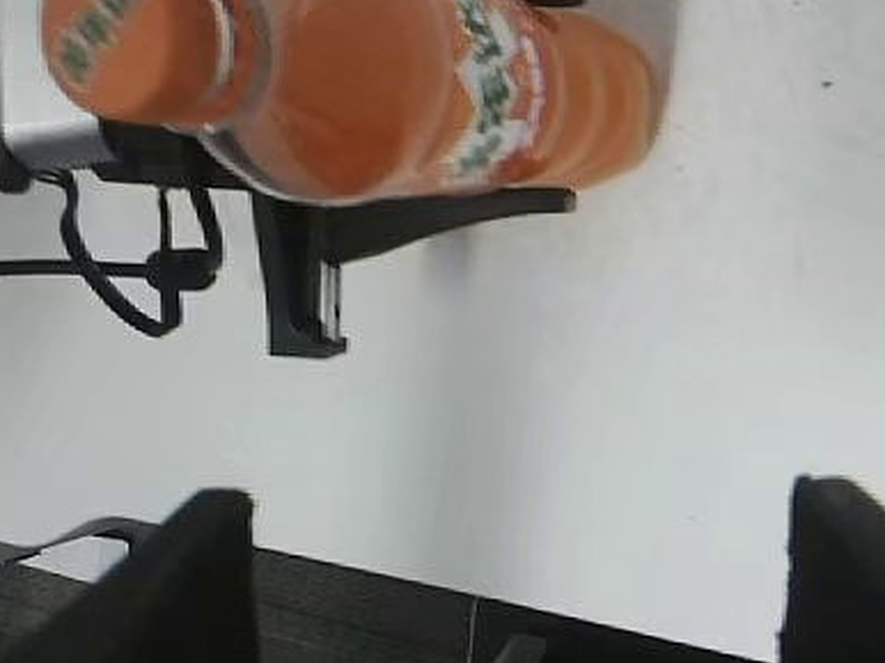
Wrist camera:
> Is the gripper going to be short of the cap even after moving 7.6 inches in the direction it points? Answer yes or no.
no
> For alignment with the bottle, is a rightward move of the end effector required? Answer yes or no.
no
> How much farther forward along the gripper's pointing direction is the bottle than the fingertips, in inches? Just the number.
4.9
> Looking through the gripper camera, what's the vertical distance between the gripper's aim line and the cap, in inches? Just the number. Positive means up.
1.6
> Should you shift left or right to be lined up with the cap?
left
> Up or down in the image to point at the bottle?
up
